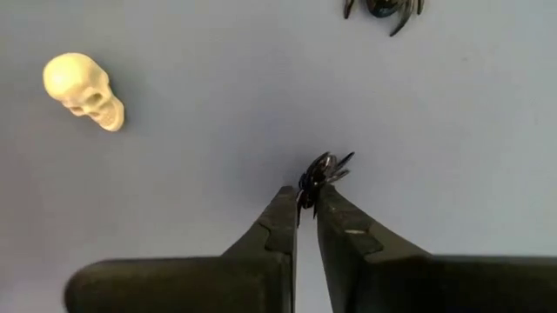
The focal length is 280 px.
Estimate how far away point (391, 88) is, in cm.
10.0
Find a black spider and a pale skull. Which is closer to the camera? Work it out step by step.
Black spider: pixel (324, 173), depth ~ 10.4 cm
Pale skull: pixel (74, 76), depth ~ 8.0 cm
Comparison: 8.0 < 10.4
Closer: pale skull
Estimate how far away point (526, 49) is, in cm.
9.9
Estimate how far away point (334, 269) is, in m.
0.079
